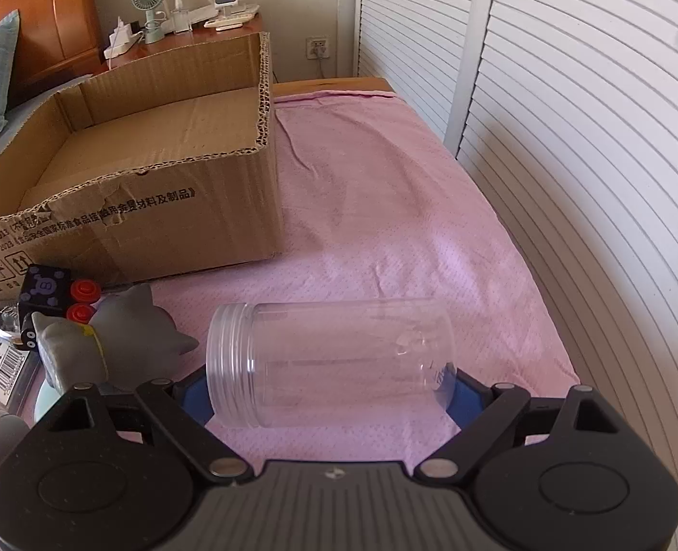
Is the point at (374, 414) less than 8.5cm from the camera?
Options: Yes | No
No
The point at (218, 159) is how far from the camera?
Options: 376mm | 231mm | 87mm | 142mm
142mm
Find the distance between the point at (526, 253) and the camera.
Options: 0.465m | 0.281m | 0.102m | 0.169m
0.465m
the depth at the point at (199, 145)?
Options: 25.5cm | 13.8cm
25.5cm
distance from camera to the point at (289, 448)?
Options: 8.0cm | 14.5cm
14.5cm
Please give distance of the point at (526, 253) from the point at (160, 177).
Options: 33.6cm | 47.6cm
47.6cm
